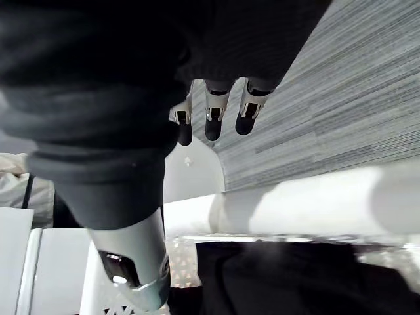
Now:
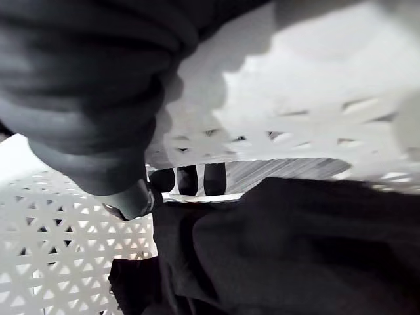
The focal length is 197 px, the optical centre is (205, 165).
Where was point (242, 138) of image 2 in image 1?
moved
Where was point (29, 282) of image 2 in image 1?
out of view
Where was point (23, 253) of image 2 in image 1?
out of view
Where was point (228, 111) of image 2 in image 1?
moved
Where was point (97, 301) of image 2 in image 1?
out of view
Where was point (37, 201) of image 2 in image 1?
out of view
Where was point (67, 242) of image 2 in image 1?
out of view
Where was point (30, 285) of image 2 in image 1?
out of view
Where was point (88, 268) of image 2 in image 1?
out of view
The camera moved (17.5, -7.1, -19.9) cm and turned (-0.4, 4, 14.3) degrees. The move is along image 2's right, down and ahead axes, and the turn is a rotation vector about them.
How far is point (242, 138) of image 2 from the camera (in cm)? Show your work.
Match in image 1: it moved, so can't triangulate
Depth ≈ 7.4 cm
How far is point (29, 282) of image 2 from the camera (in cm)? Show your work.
Match in image 1: out of view, so can't triangulate
Depth ≈ 14.5 cm
